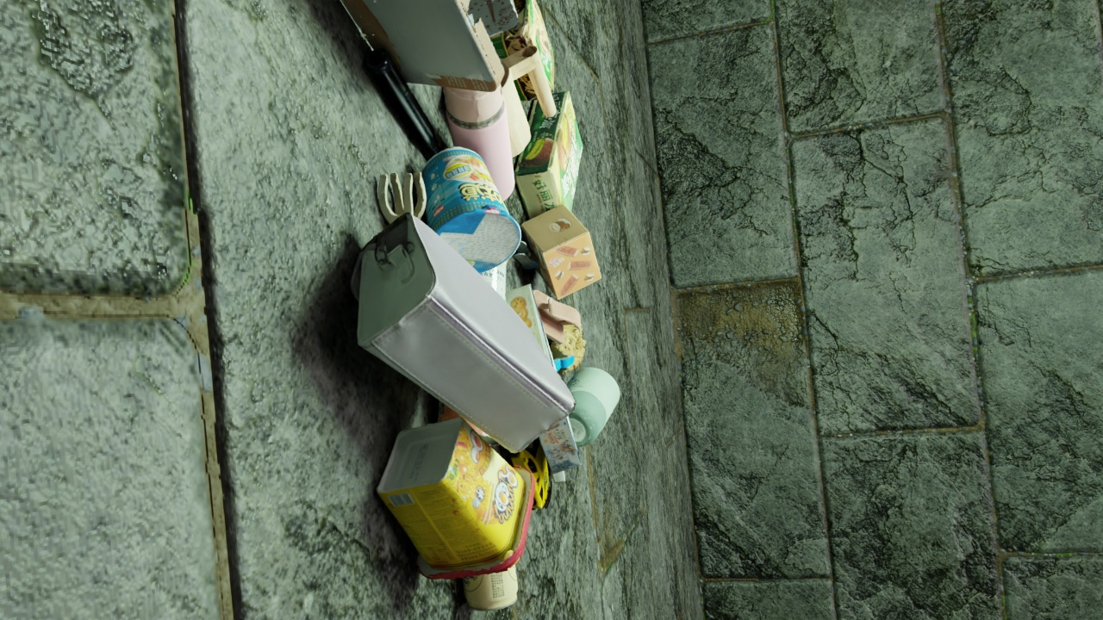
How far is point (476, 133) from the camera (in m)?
0.86
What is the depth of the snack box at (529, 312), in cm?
103.3
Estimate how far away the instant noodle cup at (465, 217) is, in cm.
83.4
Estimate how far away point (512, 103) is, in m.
0.94
